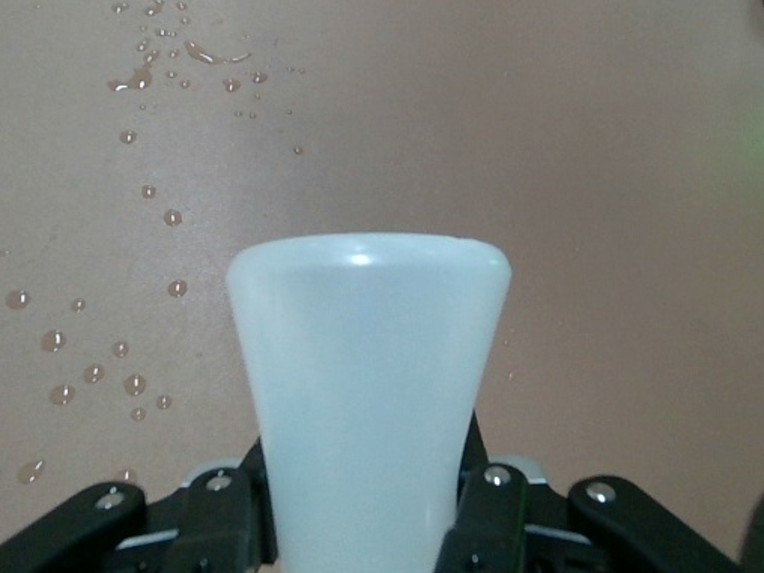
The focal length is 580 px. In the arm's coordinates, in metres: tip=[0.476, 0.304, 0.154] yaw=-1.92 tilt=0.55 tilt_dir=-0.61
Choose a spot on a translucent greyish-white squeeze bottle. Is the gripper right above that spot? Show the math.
Translucent greyish-white squeeze bottle: at (367, 393)
Spot straight below the gripper: (375, 426)
Error right in the image ≈ -0.005 m
Error up in the image ≈ 0.003 m
Image right, in the arm's axes = (cos(yaw), sin(yaw)) = (cos(-1.92), sin(-1.92)) = (-0.342, -0.940)
Image up, in the arm's axes = (-sin(yaw), cos(yaw)) = (0.940, -0.342)
Move = error right * image right + error up * image up = -0.005 * (-0.342, -0.940) + 0.003 * (0.940, -0.342) = (0.005, 0.004) m
Goal = tip + move = (0.476, 0.304) + (0.005, 0.004) = (0.481, 0.308) m
Length of the move = sqrt(0.005^2 + 0.004^2) = 0.006 m
Lined up (within 0.02 m)? 0.006 < 0.02, so yes
